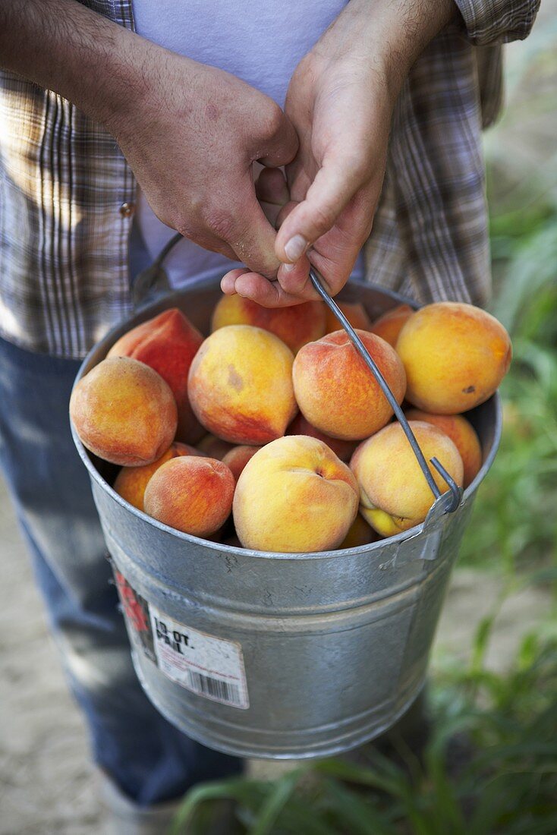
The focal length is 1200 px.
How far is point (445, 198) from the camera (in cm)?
101.0
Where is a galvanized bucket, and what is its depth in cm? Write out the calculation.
Location: (281, 608)
Edge pixels: (80, 377), (401, 715)
Size in the image = sqrt((401 - 80)^2 + (715 - 377)^2) = 466 px
True size ≈ 31.3 cm
Distance from the camera = focal length * true size / size in the image = 1200 * 31.3 / 466 = 80.6 cm
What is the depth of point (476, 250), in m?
1.030
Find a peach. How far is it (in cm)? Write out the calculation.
Location: (166, 359)
Edge pixels: (151, 319), (196, 441)
Size in the image = sqrt((196 - 151)^2 + (441 - 319)^2) = 130 px
True size ≈ 9.4 cm
Distance from the camera = focal length * true size / size in the image = 1200 * 9.4 / 130 = 86.8 cm
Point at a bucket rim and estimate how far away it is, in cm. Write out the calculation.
Location: (253, 552)
Edge pixels: (76, 442), (480, 482)
Size in the image = sqrt((480 - 76)^2 + (482 - 442)^2) = 406 px
True size ≈ 24.9 cm
Distance from the camera = focal length * true size / size in the image = 1200 * 24.9 / 406 = 73.6 cm
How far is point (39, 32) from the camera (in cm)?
77.0
